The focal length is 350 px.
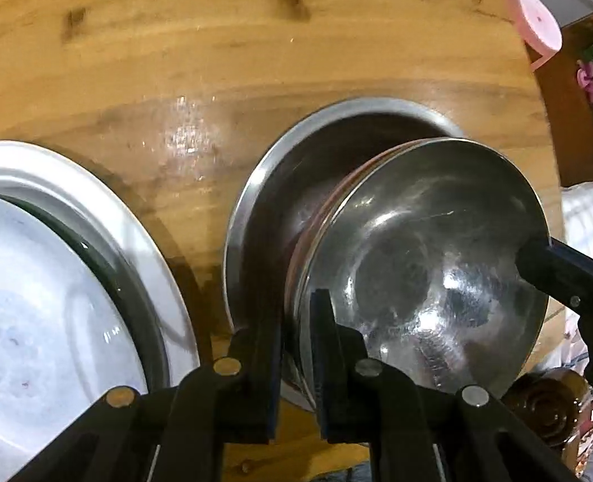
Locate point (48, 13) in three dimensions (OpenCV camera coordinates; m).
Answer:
(-0.157, -0.139, 0.138)

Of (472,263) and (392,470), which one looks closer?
(392,470)

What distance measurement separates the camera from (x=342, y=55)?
19.1 centimetres

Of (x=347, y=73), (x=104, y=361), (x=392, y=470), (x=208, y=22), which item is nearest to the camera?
(x=392, y=470)

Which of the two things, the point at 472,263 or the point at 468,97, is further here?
the point at 468,97

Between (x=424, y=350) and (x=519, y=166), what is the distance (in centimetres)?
18.5

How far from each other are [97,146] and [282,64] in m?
0.114

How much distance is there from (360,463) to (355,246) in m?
0.172

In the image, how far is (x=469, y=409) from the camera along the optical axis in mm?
64

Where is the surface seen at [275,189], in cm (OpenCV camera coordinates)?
(-0.8, -2.0, 13.2)

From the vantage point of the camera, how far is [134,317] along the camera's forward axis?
14.7 cm

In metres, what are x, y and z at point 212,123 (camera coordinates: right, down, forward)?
(-0.045, -0.062, 0.173)

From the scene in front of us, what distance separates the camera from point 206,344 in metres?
0.178

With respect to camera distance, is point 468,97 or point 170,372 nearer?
point 170,372

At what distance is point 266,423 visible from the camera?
6.9cm

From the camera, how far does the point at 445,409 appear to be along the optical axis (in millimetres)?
70

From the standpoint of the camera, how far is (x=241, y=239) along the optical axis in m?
0.128

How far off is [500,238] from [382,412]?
0.115m

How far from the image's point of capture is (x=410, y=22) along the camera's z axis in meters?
0.204

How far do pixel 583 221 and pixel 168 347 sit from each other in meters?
0.783

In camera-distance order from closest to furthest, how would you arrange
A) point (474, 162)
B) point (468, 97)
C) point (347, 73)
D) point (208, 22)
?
point (474, 162) → point (208, 22) → point (347, 73) → point (468, 97)

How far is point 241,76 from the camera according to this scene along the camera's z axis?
0.575 ft

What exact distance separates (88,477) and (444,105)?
0.261 m
